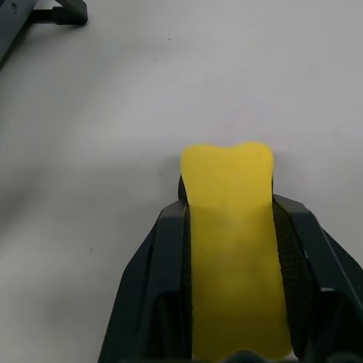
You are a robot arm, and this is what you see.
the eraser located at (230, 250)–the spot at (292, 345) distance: 2.8 cm
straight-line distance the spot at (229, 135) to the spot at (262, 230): 5.1 cm
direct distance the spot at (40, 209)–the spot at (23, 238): 1.1 cm
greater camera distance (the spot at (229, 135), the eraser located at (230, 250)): The spot at (229, 135)
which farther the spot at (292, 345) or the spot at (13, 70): The spot at (13, 70)
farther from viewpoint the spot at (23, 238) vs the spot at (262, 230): The spot at (23, 238)
